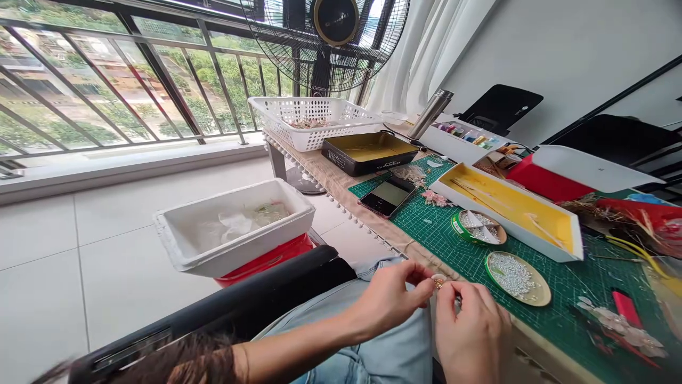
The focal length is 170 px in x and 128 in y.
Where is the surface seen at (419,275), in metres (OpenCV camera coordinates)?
(0.113, 0.170, 0.260)

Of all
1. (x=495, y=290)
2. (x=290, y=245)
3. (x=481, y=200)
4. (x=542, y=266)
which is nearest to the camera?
(x=495, y=290)

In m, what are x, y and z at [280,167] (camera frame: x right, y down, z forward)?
(-0.275, -0.139, 0.696)

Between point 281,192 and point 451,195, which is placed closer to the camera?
point 451,195

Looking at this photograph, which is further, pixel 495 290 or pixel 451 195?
pixel 451 195

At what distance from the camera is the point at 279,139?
0.497 metres

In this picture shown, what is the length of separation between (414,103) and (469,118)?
61.0 centimetres

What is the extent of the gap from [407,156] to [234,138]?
4.738 ft

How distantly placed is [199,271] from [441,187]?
635 millimetres

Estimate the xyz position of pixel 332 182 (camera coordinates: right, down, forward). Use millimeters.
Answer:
(-34, -32, 403)

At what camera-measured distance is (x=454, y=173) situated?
1.751 ft

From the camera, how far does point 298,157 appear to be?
46.1cm

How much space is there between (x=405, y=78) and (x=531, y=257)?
202.0cm

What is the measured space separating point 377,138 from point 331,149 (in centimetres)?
27.9

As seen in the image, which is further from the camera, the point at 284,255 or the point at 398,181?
the point at 284,255

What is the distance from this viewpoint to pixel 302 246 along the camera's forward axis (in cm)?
60.8

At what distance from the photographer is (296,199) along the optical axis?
1.584ft

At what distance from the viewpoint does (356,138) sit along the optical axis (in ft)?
1.931

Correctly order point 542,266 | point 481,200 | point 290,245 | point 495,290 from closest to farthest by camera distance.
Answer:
point 495,290 → point 542,266 → point 481,200 → point 290,245

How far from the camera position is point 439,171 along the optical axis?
0.537m

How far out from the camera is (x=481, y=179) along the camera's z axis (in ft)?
1.755

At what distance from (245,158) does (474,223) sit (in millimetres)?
1742

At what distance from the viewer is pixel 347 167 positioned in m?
0.404
